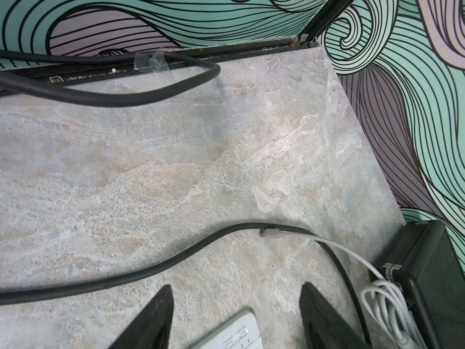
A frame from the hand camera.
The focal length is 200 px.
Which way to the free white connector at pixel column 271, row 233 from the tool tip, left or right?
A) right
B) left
A
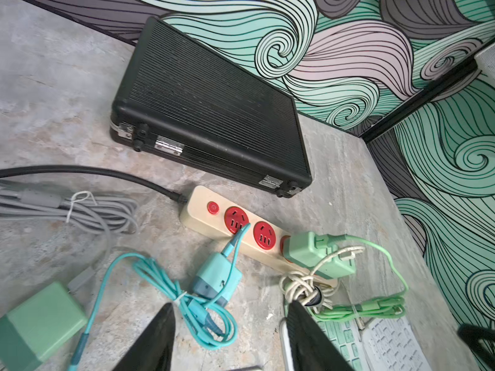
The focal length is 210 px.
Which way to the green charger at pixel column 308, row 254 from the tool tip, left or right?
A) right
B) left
A
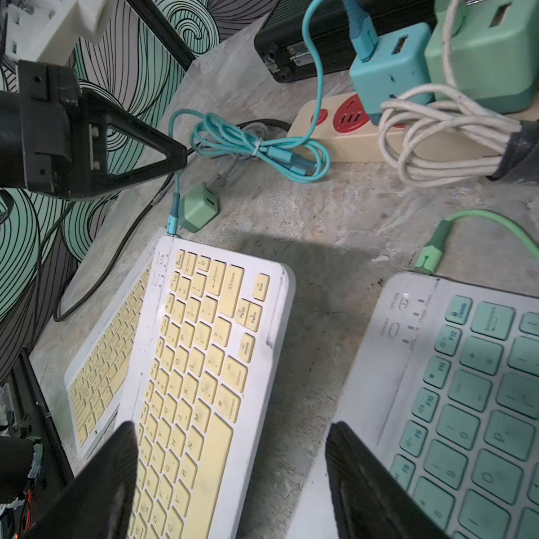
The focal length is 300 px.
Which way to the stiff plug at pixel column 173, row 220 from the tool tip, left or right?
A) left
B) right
A
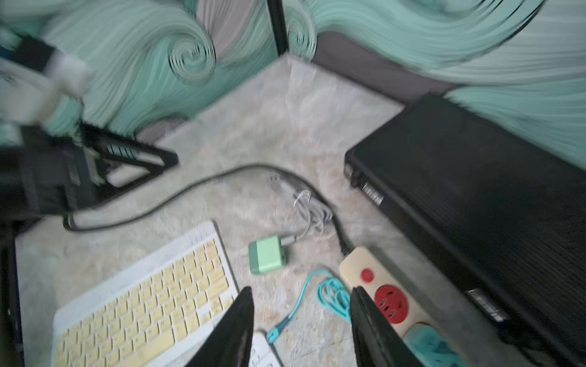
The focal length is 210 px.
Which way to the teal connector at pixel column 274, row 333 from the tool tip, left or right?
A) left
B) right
A
